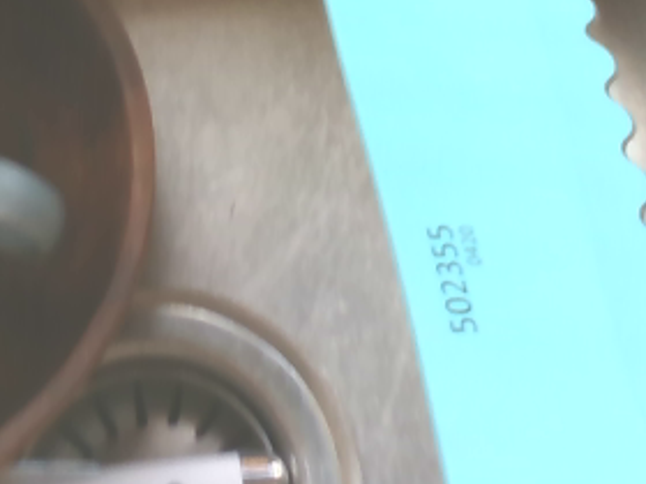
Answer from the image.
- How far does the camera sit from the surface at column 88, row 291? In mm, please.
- About 375 millimeters
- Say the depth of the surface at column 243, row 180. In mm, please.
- About 423 millimeters
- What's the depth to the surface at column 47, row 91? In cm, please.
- About 39.5 centimeters
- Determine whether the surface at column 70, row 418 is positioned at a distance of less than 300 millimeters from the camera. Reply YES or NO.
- NO
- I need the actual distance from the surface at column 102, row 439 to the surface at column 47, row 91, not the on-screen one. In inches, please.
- About 4.1 inches
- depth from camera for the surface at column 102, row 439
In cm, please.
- About 41.4 centimeters
